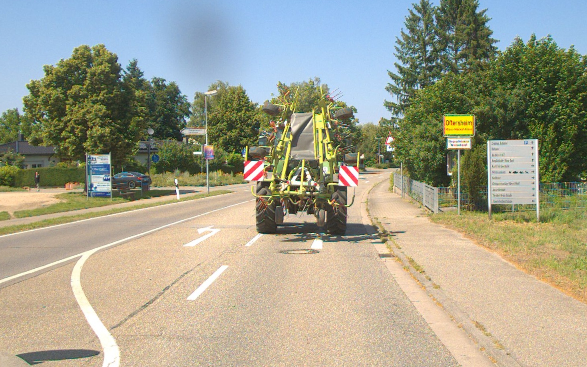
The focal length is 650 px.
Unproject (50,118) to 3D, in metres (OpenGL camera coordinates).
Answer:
(-15.61, 3.96, -42.23)

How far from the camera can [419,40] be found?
67325 mm

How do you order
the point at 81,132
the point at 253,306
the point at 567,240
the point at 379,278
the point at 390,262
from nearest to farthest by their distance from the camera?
the point at 253,306, the point at 379,278, the point at 390,262, the point at 567,240, the point at 81,132

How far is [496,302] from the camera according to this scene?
7545 millimetres

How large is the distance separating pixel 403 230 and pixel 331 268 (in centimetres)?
671

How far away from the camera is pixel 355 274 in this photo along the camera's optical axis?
10.1 meters

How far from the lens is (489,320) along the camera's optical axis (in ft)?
22.0

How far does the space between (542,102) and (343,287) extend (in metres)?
18.1

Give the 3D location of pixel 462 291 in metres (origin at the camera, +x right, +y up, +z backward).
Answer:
(2.17, -1.32, -8.24)

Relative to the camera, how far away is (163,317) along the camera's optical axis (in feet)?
23.2

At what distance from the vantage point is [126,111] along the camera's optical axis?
44311mm

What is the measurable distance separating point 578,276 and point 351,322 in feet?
12.2

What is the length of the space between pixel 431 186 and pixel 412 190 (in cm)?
420

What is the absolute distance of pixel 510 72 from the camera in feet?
82.9

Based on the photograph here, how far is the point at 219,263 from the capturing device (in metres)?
11.1

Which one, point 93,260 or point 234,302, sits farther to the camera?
point 93,260

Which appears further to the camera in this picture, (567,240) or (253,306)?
(567,240)

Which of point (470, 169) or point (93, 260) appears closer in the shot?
point (93, 260)

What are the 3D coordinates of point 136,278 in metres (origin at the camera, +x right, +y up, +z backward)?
(-2.29, -1.33, -9.58)

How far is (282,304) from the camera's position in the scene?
7.78 metres

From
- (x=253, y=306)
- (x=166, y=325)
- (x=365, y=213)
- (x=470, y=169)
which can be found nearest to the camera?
(x=166, y=325)

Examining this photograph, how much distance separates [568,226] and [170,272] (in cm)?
1176

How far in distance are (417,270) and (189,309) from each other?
4.29 m
